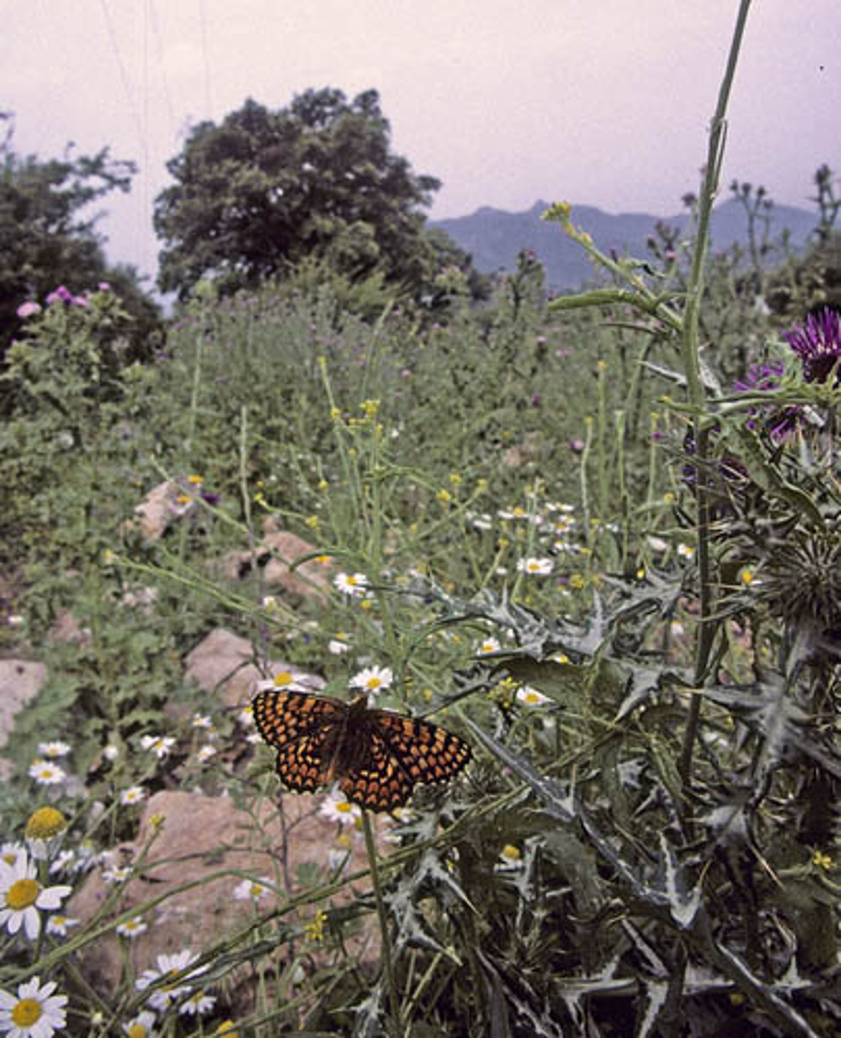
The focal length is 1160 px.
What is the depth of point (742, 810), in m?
0.244
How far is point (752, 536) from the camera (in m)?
0.245
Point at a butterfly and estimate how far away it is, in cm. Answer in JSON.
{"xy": [356, 748], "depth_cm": 27.9}
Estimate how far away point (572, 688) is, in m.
0.274
